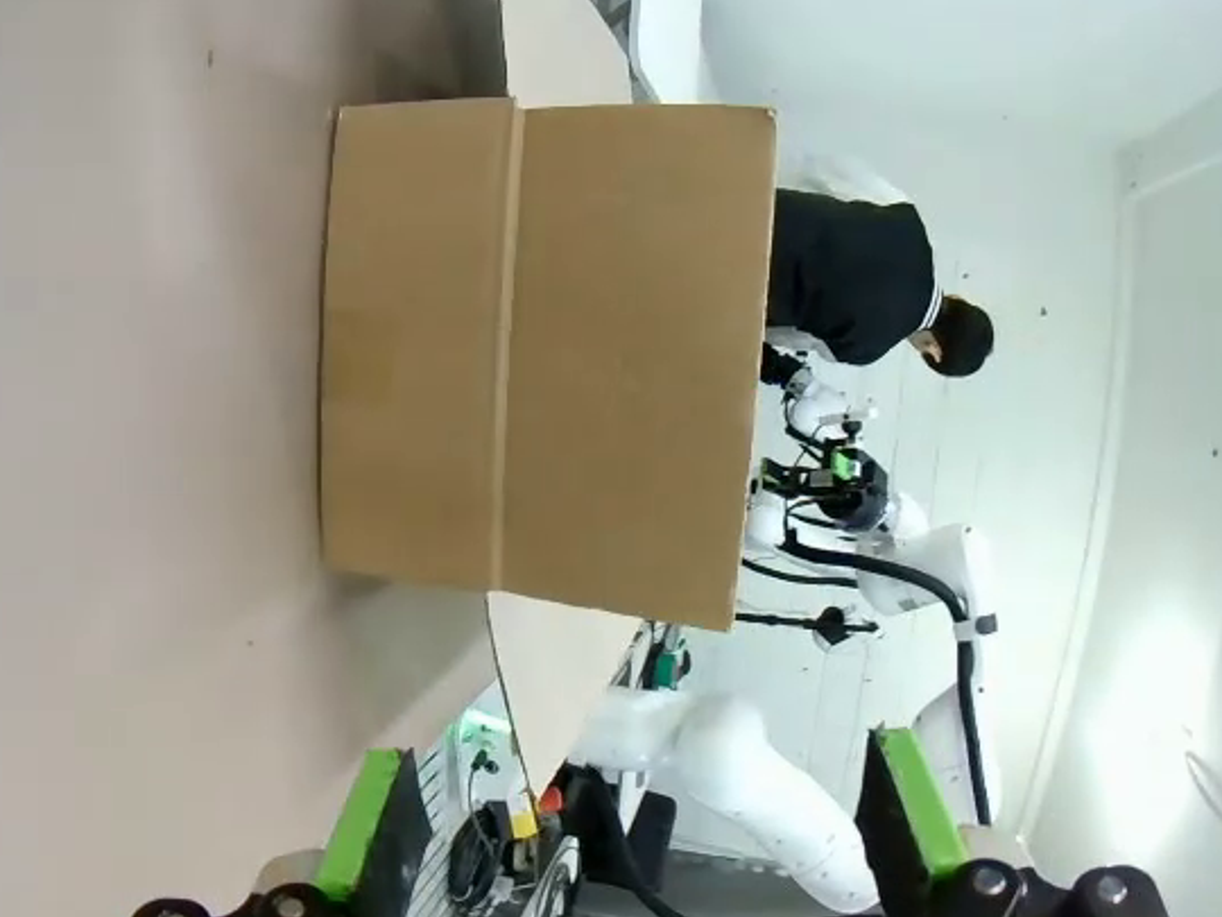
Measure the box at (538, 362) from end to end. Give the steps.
Physical span ≈ 23.8 cm
Edge pixels: (521, 595), (558, 109)
Apparent span = √((558 - 521)² + (595 - 109)²) = 487 px
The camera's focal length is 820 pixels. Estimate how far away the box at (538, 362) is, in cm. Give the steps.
Distance = focal length × physical span / apparent span = 820 × 23.8 / 487 = 40.1 cm
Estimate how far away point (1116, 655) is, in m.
2.796
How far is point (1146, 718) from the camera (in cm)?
249.8
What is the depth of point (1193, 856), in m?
2.036
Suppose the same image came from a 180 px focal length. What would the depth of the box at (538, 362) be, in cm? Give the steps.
Distance = focal length × physical span / apparent span = 180 × 23.8 / 487 = 8.8 cm
